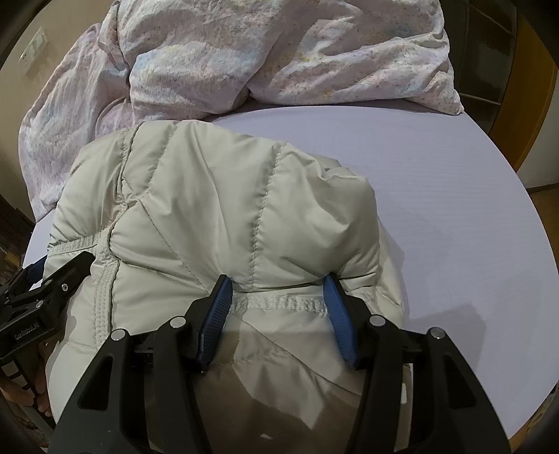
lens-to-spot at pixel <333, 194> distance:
9.8 centimeters
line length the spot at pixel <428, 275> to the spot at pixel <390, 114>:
24.2 centimeters
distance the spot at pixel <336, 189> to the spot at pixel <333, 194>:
0.3 centimeters
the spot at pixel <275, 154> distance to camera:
11.0 centimeters
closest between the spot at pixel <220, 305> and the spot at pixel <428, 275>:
The spot at pixel <220, 305>
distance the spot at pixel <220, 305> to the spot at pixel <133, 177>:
10.3 centimeters
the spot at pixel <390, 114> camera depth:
25.8 centimeters
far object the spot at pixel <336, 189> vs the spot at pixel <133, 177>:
The spot at pixel <133, 177>
